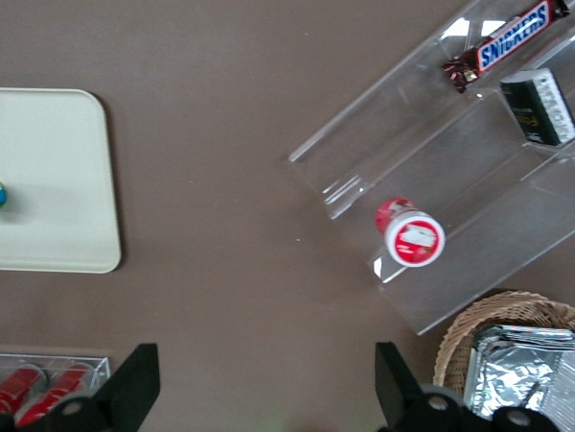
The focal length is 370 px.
**Question:** Is the spot at pixel (x=399, y=336) less than 0.32 meters out from the lens? True or false?
**Answer:** false

**Question:** In this picture, how far from the camera is the spot at pixel (x=421, y=174) (m)?
**Answer:** ~0.433 meters

**Question:** Which is the closer of the two, the spot at pixel (x=64, y=212) or the spot at pixel (x=245, y=414)?
**Answer:** the spot at pixel (x=64, y=212)

**Question:** Which is farther out, the spot at pixel (x=284, y=5) or the spot at pixel (x=346, y=371)?
**Answer:** the spot at pixel (x=346, y=371)

**Question:** How far is the spot at pixel (x=399, y=336) from the spot at pixel (x=164, y=177) (m)?
**Answer:** ~0.433 meters

**Question:** How far back from the lens is the spot at pixel (x=164, y=177) (m)?
**Answer:** ~0.527 meters

